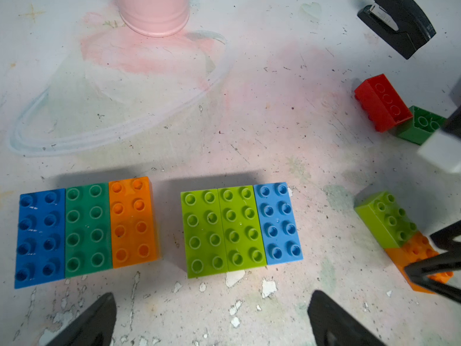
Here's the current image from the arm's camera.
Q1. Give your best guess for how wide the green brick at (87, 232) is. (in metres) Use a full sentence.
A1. The span of the green brick at (87, 232) from edge to edge is 0.033 meters.

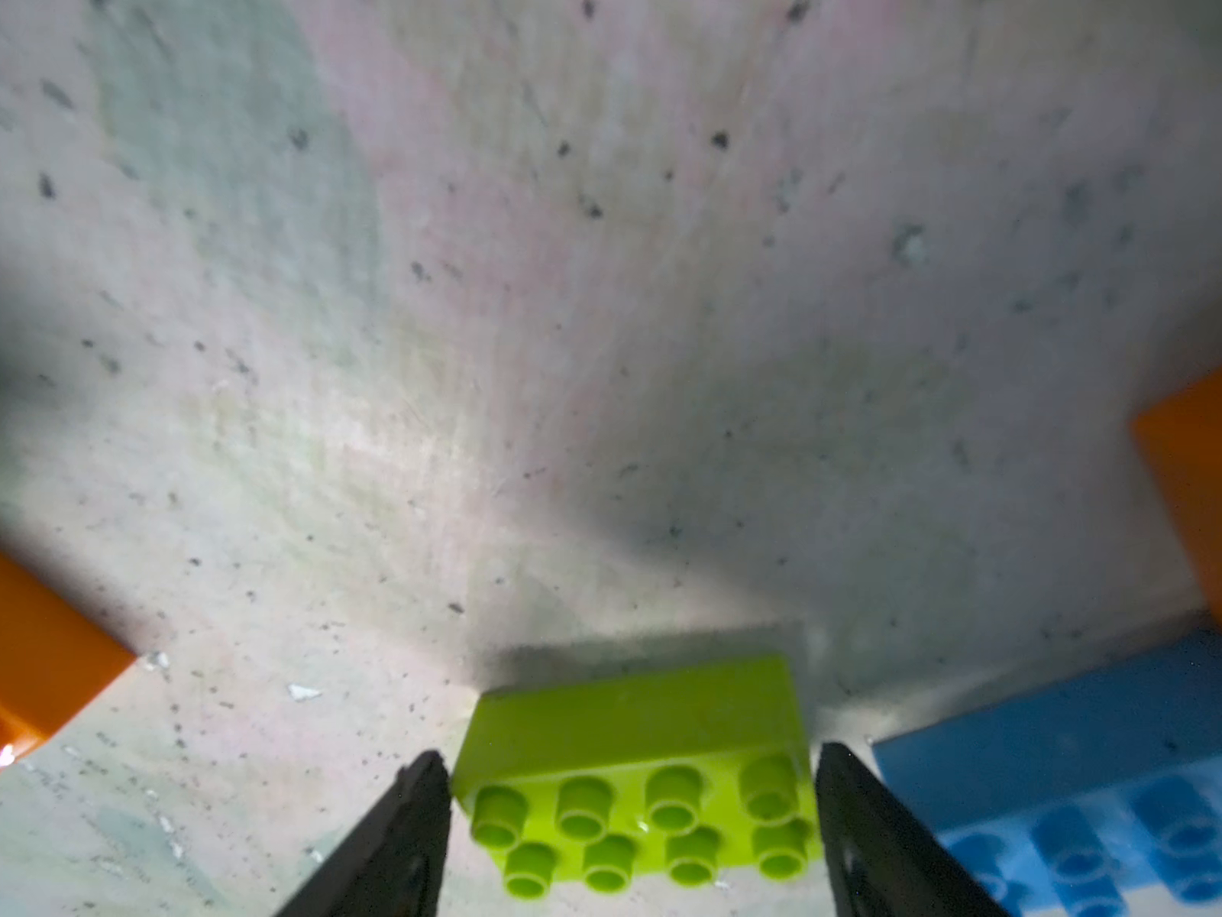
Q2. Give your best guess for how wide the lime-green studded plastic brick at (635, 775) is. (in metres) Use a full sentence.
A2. The span of the lime-green studded plastic brick at (635, 775) from edge to edge is 0.037 meters.

